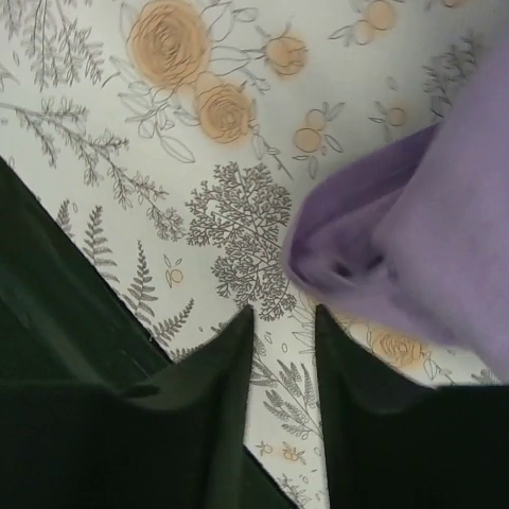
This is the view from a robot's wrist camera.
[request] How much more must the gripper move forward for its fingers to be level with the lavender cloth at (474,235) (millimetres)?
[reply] 34
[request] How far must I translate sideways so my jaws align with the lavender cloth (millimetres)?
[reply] right: 77
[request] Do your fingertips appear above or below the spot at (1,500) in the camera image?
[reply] above
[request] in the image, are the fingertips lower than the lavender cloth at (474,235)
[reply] yes
